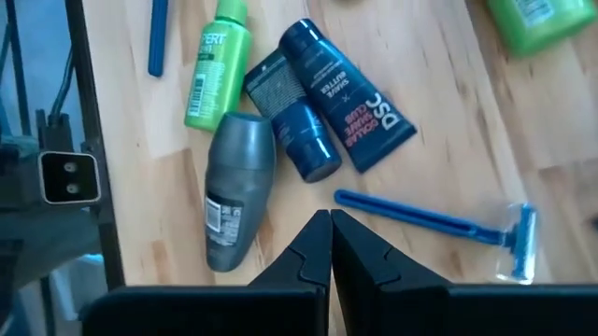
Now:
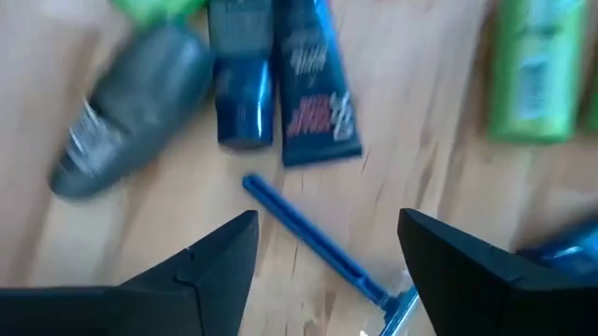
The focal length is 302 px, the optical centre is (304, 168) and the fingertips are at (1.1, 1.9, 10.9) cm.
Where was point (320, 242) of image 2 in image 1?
[421, 216]
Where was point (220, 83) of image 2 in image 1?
[282, 137]
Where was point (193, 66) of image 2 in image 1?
[260, 136]
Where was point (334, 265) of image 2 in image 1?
[444, 229]
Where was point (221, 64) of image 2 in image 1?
[277, 124]
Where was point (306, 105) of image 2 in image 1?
[351, 118]
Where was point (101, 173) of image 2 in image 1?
[238, 241]
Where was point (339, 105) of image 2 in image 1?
[376, 103]
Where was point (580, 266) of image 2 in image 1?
out of view
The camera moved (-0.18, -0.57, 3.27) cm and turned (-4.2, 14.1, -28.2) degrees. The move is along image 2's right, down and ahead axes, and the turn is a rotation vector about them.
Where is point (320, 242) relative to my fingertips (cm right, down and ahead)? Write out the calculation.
Match in image 1: (421, 216)
Lens distortion: small
Corrected for the turn = (421, 216) rotated by (4.2, -14.1, 28.2) degrees = (315, 221)
Disparity in y = 221 - 242 = -21 px
Pixels from centre = 221 - 168 = 53 px
Depth = (focal length · move down - pixels from centre · move ahead) / disparity = (302 · (-0.57) - 53 · 3.27) / (-21) = (-172.14 - 173.31) / (-21) = -345.45 / (-21) = 16.4 cm
Right of the camera = (x - centre x) · depth / focal length = (320 - 304) · 16.4 / 302 = 0.9 cm
Down from the camera = (y - centre y) · depth / focal length = (242 - 168) · 16.4 / 302 = 4.0 cm
Offset = (right, down, depth) - fingertips = (0.9, 4.0, 16.4) - (1.1, 1.9, 10.9) = (-0.2, 2.1, 5.5) cm
Would closing now pinch that exact spot? no
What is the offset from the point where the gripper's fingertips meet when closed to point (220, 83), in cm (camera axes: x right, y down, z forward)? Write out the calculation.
Match in image 1: (282, 137)
Lens distortion: small, but the parallax is too slight for a reliable depth
Depth ≈ 15.2 cm
Right of the camera = (x - centre x) · depth / focal length = (220 - 304) · 15.2 / 302 = -4.2 cm
Down from the camera = (y - centre y) · depth / focal length = (83 - 168) · 15.2 / 302 = -4.3 cm
Offset = (right, down, depth) - fingertips = (-4.2, -4.3, 15.2) - (1.1, 1.9, 10.9) = (-5.3, -6.2, 4.3) cm
Would closing now pinch that exact spot? no
